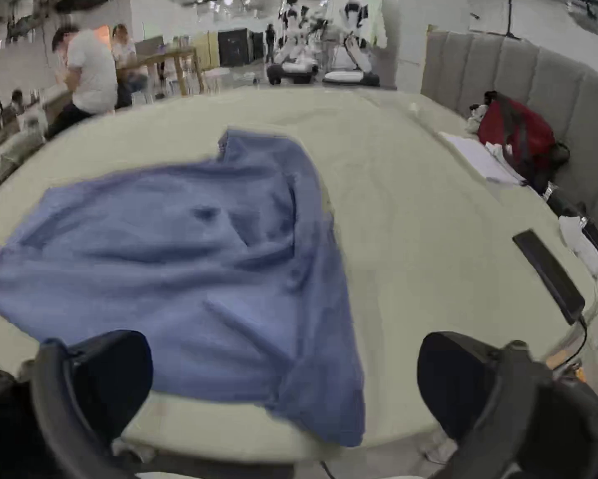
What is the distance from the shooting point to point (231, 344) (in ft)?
0.594

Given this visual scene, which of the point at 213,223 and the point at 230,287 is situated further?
the point at 213,223

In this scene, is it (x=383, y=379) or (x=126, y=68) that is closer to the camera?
(x=383, y=379)

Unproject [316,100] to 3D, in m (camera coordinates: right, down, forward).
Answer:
(0.065, -0.472, 0.714)

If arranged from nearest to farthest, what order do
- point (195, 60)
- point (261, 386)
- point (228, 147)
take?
point (261, 386)
point (228, 147)
point (195, 60)

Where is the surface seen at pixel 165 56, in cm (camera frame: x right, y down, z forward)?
(-100.7, -135.9, 122.2)

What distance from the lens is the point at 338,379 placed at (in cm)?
15.9

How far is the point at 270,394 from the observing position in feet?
0.524

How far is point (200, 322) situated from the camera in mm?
192

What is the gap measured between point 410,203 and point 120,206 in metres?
0.441

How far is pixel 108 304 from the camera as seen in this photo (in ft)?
0.625

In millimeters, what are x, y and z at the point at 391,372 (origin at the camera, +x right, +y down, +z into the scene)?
(77, 112, 170)

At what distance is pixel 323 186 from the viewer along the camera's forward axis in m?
0.345

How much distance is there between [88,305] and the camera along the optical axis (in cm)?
18.3

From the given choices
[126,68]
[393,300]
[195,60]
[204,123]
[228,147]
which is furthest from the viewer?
[195,60]

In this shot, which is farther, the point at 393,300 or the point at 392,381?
the point at 393,300

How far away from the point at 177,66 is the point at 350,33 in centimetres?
193.6

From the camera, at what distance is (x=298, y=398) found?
150mm

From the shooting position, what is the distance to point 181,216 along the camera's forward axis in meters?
0.282

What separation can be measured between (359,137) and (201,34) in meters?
7.974

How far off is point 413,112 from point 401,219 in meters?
0.587

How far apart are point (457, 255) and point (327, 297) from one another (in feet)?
0.574

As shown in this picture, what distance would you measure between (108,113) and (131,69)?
0.423 m
